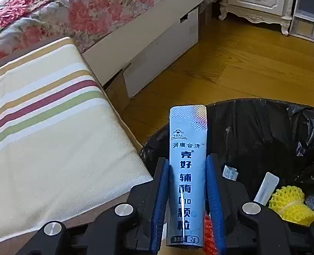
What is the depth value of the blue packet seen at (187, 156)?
It's 12.4 cm away.
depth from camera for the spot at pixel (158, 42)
About 106.9 cm from the camera.
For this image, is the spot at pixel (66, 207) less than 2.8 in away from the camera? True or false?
False
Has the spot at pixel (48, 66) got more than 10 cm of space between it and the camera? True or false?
True
